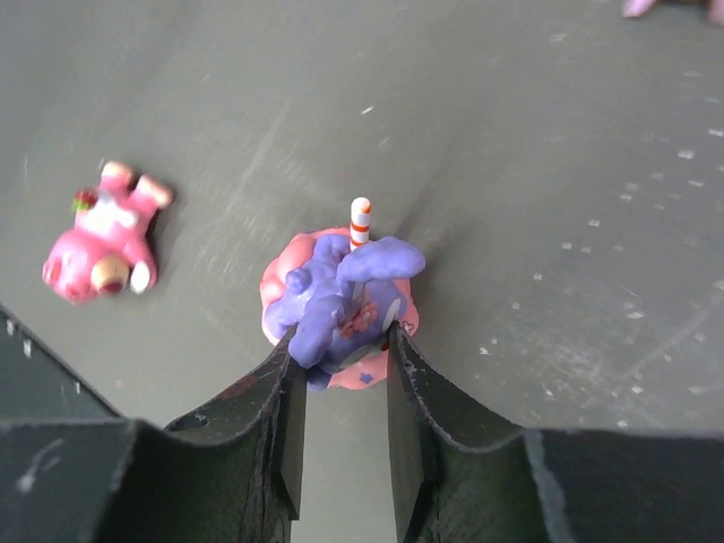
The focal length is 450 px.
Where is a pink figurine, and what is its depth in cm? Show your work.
Position in the image: (98, 257)
Edge pixels: (87, 301), (144, 175)
Size in pixels = √((144 - 87)² + (301 - 175)²) = 138 px
Physical size ≈ 6.4 cm
Depth = focal length · physical size / size in pixels = 450 · 6.4 / 138 = 20.9 cm
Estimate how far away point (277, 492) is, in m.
0.076
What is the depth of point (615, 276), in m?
0.165
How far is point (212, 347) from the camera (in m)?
0.211
